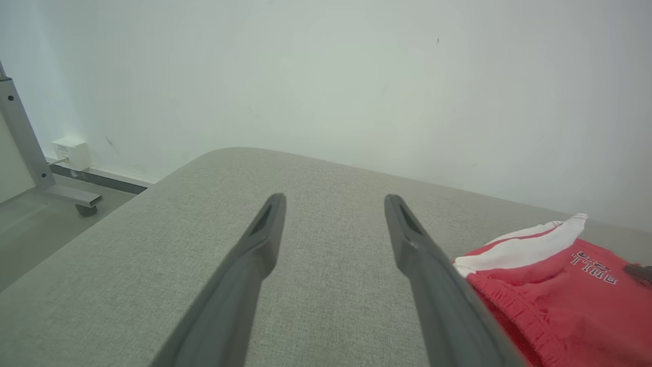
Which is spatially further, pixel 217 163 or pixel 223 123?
pixel 223 123

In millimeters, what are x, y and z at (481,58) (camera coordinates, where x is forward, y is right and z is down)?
(493, 317, -239)

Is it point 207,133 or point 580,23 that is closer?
point 580,23

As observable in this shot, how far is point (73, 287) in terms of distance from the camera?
0.660 feet

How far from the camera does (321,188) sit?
363 mm

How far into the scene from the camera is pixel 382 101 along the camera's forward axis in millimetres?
559

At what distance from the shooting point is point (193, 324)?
2.14 inches

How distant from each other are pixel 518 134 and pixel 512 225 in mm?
304

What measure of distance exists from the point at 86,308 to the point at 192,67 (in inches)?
22.33

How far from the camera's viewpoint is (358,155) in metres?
0.624

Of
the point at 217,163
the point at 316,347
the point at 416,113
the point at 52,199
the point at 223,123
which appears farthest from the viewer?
the point at 52,199

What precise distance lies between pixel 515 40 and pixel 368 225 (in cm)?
49.3

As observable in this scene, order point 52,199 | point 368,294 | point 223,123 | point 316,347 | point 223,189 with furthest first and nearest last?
point 52,199 → point 223,123 → point 223,189 → point 368,294 → point 316,347

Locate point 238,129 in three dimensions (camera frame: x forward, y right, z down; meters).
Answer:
(0.646, -0.227, -0.123)

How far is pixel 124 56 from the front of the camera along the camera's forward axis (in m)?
0.611

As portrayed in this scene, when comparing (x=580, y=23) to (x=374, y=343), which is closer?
(x=374, y=343)

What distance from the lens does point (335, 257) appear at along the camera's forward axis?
0.825 ft

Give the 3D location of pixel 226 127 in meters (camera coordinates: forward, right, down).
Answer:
(0.650, -0.260, -0.129)

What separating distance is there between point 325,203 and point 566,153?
60.2 centimetres

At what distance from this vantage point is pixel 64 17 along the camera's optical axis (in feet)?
1.930

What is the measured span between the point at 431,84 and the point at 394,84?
0.079 metres

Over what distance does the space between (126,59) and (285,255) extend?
2.326ft

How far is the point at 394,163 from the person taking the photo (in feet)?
2.033
